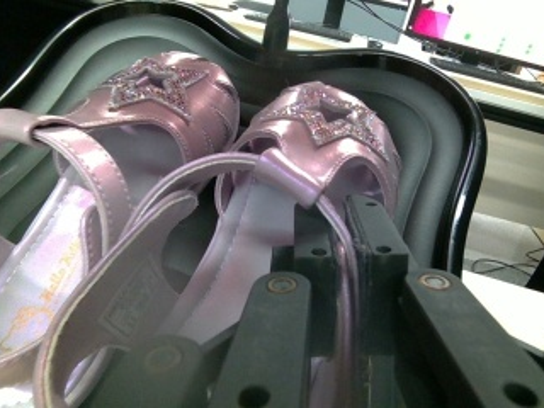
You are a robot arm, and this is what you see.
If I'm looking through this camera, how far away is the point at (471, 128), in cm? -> 20.8cm, roughly.
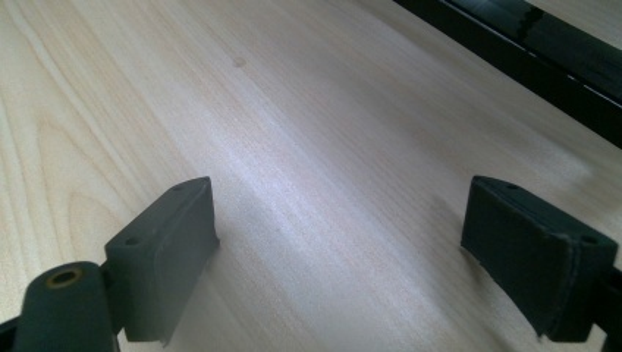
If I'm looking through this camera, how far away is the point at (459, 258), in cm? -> 9.9cm, roughly.
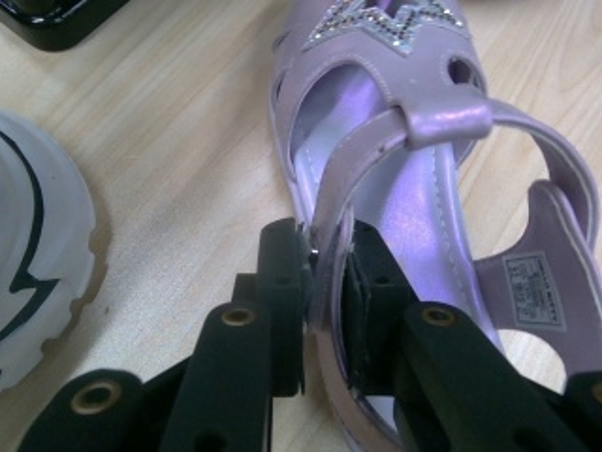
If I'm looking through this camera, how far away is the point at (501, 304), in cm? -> 12.1cm, roughly.
